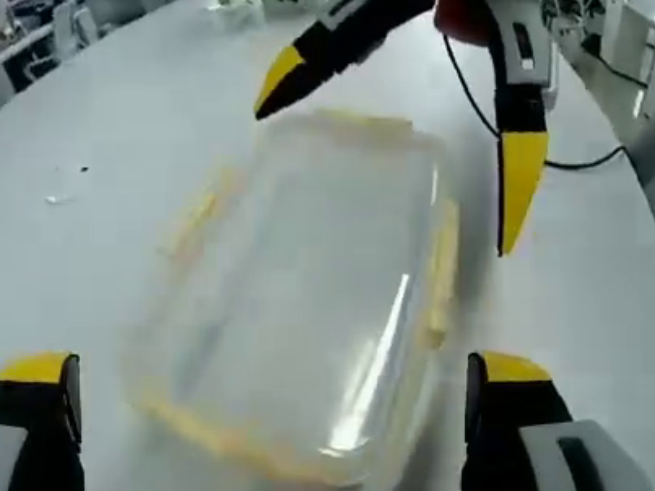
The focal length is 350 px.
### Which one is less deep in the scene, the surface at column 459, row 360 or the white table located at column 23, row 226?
The surface at column 459, row 360.

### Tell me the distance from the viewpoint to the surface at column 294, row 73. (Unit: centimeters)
19 centimeters.

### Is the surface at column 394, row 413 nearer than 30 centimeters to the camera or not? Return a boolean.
True

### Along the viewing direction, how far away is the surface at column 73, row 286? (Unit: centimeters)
21 centimeters.

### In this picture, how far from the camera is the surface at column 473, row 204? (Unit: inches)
10 inches.

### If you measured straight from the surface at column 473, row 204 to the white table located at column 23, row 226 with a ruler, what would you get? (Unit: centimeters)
42 centimeters.

